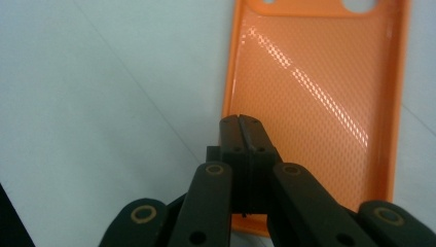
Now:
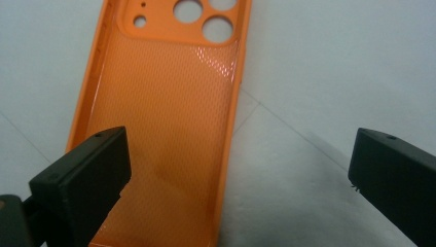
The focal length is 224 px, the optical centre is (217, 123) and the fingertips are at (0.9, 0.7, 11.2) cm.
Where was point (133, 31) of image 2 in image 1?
[263, 8]
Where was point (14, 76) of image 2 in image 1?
[143, 40]
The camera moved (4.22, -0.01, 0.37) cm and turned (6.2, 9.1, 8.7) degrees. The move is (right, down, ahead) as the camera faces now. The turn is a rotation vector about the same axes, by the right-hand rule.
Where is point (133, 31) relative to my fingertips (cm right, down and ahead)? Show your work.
Same point in image 1: (263, 8)
Lens distortion: small
Without the rotation = (263, 8) rotated by (-6.2, -9.1, -8.7) degrees = (211, 36)
Parallax in x = 211 - 133 = 78 px
Pixels from centre = 211 - 217 = -6 px
Depth = (focal length · move right - pixels from centre · move ahead) / parallax = (224 · 4.22 - (-6) · 0.37) / 78 = (945.28 - (-2.22)) / 78 = 947.5 / 78 = 12.1 cm
Right of the camera = (x - centre x) · depth / focal length = (133 - 217) · 12.1 / 224 = -4.5 cm
Down from the camera = (y - centre y) · depth / focal length = (31 - 123) · 12.1 / 224 = -5.0 cm
From the fingertips = (right, down, depth) - fingertips = (-4.5, -5.0, 12.1) - (0.9, 0.7, 11.2) = (-5.4, -5.7, 0.9) cm
Would the fingertips close on that exact spot? no
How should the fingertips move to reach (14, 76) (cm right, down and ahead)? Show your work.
Same point in image 1: (143, 40)
Lens distortion: small
Without the rotation = (143, 40) rotated by (-6.2, -9.1, -8.7) degrees = (94, 77)
Parallax in x = 94 - 14 = 80 px
Pixels from centre = 94 - 217 = -123 px
Depth = (focal length · move right - pixels from centre · move ahead) / parallax = (224 · 4.22 - (-123) · 0.37) / 80 = (945.28 - (-45.51)) / 80 = 990.79 / 80 = 12.4 cm
Right of the camera = (x - centre x) · depth / focal length = (14 - 217) · 12.4 / 224 = -11.2 cm
Down from the camera = (y - centre y) · depth / focal length = (76 - 123) · 12.4 / 224 = -2.6 cm
From the fingertips = (right, down, depth) - fingertips = (-11.2, -2.6, 12.4) - (0.9, 0.7, 11.2) = (-12.1, -3.3, 1.2) cm
Would the fingertips close on that exact spot? no
